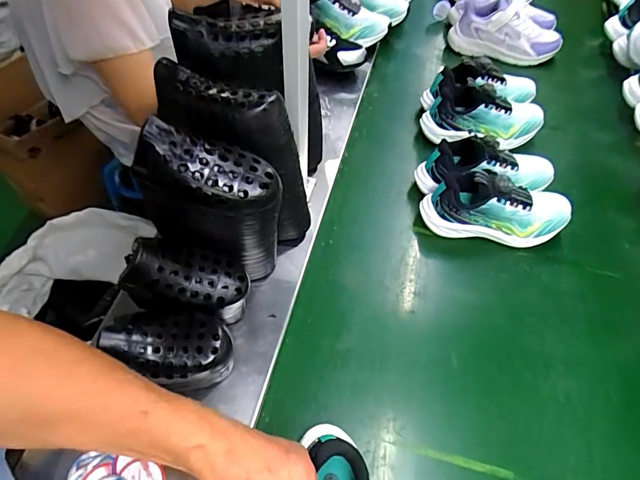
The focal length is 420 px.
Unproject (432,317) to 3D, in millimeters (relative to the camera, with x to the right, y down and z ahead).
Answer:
(163, 113, 609)

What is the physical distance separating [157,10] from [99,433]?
26.15 inches

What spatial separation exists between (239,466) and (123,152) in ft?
2.805

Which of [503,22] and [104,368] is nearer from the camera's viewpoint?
[104,368]

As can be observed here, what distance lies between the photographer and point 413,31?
1.057 metres

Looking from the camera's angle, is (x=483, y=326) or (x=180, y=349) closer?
(x=180, y=349)

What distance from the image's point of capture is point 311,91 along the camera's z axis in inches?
22.56

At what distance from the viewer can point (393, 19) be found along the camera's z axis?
3.053 ft

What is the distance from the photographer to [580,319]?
0.608 meters

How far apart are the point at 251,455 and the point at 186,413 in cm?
6.1

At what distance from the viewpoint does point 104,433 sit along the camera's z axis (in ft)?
1.000

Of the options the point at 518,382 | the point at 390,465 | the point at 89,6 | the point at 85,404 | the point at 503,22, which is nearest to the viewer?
the point at 85,404

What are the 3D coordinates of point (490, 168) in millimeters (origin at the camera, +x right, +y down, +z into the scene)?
(269, -112, 661)

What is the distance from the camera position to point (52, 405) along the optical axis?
291 millimetres

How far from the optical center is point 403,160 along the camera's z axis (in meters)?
0.791

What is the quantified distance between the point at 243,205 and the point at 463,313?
14.79 inches

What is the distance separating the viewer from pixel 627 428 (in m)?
0.522

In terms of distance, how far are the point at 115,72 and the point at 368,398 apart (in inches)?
25.61

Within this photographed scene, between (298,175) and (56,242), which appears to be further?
(56,242)

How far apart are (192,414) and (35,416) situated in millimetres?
105

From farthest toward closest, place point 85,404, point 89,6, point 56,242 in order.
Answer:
point 56,242 > point 89,6 > point 85,404

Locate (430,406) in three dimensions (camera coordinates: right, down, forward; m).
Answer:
(0.142, 0.215, 0.540)

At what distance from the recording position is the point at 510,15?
917mm
